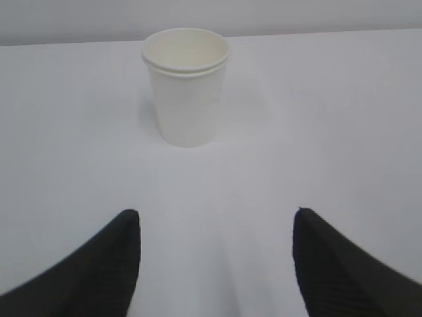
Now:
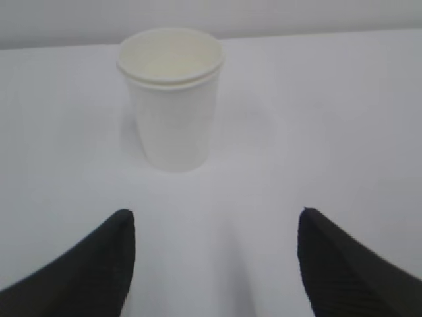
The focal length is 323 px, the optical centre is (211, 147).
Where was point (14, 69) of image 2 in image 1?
[36, 59]
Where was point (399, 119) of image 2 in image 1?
[377, 108]
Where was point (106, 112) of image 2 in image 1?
[123, 98]
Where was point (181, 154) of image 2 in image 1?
[192, 133]
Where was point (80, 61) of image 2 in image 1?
[96, 53]
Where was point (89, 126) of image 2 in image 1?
[109, 110]
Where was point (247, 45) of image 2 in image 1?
[246, 41]
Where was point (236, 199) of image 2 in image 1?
[237, 170]
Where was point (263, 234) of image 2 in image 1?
[260, 197]
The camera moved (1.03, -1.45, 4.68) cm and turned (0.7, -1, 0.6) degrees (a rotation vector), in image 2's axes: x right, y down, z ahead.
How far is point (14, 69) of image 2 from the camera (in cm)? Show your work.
Match in image 1: (36, 59)
Lens distortion: small
Without the rotation = (36, 59) rotated by (-0.7, 1, -0.6) degrees = (43, 66)
Shift in x = 43 - 14 = 29 px
Pixels from centre = 43 - 211 = -168 px
Depth = (focal length * move right - pixels from centre * move ahead) / shift = (323 * 1.03 - (-168) * 4.68) / 29 = (332.69 - (-786.24)) / 29 = 1118.93 / 29 = 38.6 cm
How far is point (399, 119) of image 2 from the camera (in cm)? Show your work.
Match in image 1: (377, 108)
Lens distortion: small
Without the rotation = (377, 108) rotated by (-0.7, 1, -0.6) degrees = (384, 110)
Shift in x = 384 - 399 = -15 px
Pixels from centre = 384 - 211 = 173 px
Depth = (focal length * move right - pixels from centre * move ahead) / shift = (323 * 1.03 - 173 * 4.68) / (-15) = (332.69 - 809.64) / (-15) = -476.95 / (-15) = 31.8 cm
